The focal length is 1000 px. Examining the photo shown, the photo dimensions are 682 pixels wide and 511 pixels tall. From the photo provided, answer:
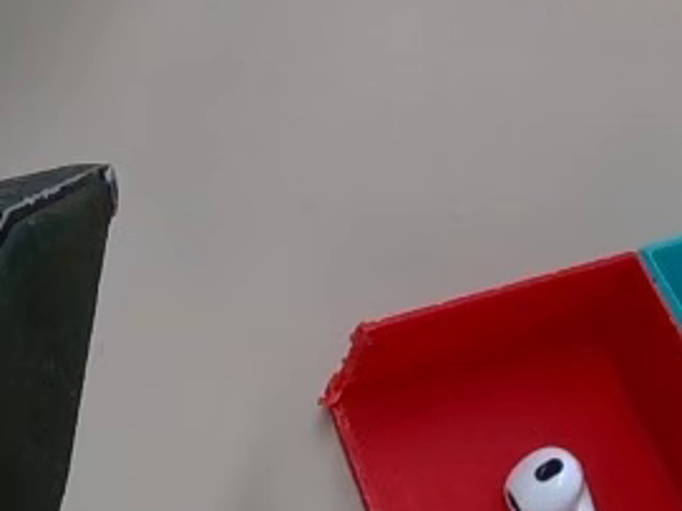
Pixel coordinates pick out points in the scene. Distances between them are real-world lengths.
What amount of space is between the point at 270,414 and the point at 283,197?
0.06 m

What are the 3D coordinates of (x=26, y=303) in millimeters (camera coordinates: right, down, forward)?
(-23, 3, 75)

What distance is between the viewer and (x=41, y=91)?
0.865ft

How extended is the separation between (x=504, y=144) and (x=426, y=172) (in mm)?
26

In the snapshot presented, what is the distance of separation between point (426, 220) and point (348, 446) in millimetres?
66

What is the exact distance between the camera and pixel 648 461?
22.9 cm

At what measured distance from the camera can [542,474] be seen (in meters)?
0.22

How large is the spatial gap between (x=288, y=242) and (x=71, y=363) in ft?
0.53

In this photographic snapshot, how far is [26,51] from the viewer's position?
0.27m

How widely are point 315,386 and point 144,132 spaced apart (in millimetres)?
84

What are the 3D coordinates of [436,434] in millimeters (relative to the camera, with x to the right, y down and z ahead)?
(21, 39, 226)

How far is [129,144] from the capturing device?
259 mm

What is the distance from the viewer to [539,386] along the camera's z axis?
23.4 centimetres

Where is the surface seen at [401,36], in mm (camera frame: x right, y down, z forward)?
(18, -66, 293)

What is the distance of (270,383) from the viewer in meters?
0.23

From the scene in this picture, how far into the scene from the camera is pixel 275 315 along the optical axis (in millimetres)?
236

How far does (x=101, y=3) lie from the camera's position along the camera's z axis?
0.28 meters

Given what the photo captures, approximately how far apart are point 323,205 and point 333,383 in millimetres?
54
